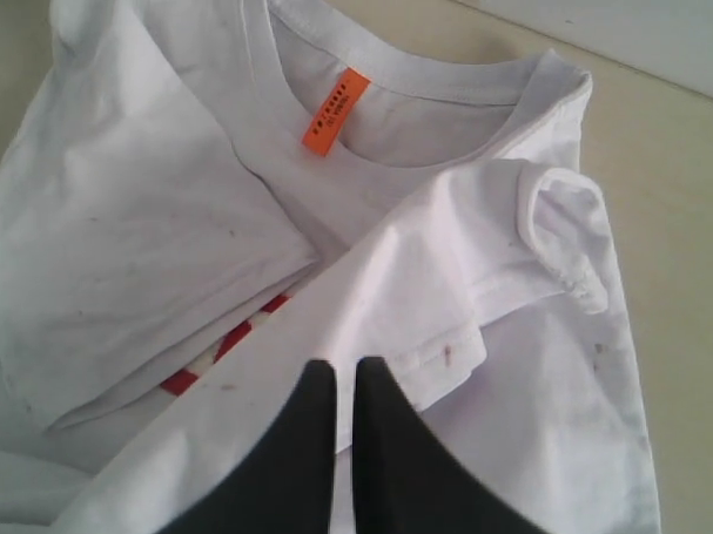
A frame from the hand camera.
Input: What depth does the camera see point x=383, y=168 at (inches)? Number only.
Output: 11.7
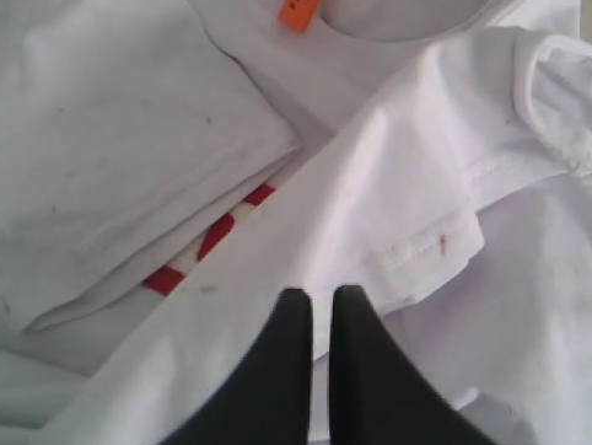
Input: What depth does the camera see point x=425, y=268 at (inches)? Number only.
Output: 9.4
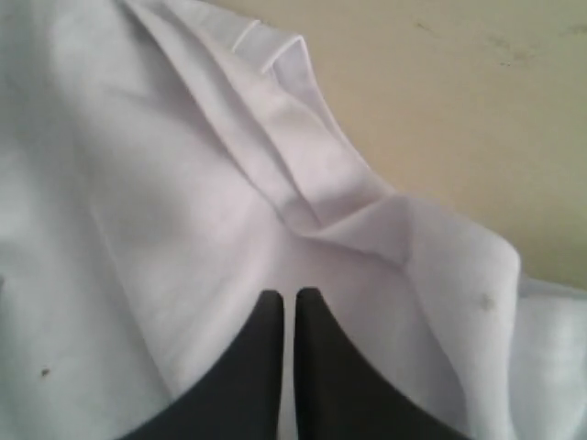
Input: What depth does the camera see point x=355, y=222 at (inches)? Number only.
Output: 6.3
